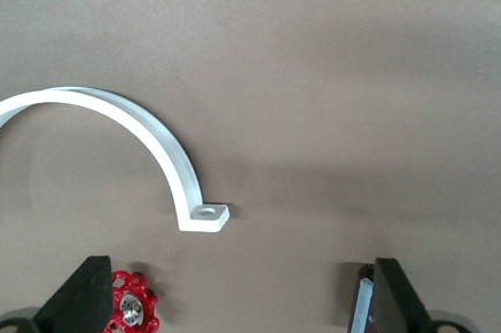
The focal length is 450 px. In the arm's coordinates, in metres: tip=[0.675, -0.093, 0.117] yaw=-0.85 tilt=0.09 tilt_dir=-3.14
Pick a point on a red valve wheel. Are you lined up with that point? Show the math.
Red valve wheel: pixel (130, 314)
Where the gripper would land: (266, 181)
Error right in the picture ≈ -0.084 m
Error up in the picture ≈ -0.076 m
Picture right, in the arm's axes = (cos(yaw), sin(yaw)) = (cos(-0.85), sin(-0.85)) = (0.660, -0.751)
Picture up, in the arm's axes = (-sin(yaw), cos(yaw)) = (0.751, 0.660)
Move = error right × picture right + error up × picture up = -0.084 × (0.660, -0.751) + (-0.076) × (0.751, 0.660) = (-0.113, 0.013) m
Target = tip + move = (0.675, -0.093) + (-0.113, 0.013) = (0.562, -0.080) m
Length of the move = √((-0.113)² + 0.013²) = 0.114 m
Lined up (within 0.02 m)? 0.114 ≥ 0.02, so no
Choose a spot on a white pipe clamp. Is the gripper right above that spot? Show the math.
White pipe clamp: pixel (73, 96)
Where the gripper would land: (266, 181)
Error right in the picture ≈ -0.111 m
Error up in the picture ≈ 0.060 m
Picture right, in the arm's axes = (cos(yaw), sin(yaw)) = (cos(-0.85), sin(-0.85)) = (0.660, -0.751)
Picture up, in the arm's axes = (-sin(yaw), cos(yaw)) = (0.751, 0.660)
Move = error right × picture right + error up × picture up = -0.111 × (0.660, -0.751) + 0.060 × (0.751, 0.660) = (-0.028, 0.123) m
Target = tip + move = (0.675, -0.093) + (-0.028, 0.123) = (0.647, 0.030) m
Length of the move = √((-0.028)² + 0.123²) = 0.126 m
Lined up (within 0.02 m)? 0.126 ≥ 0.02, so no
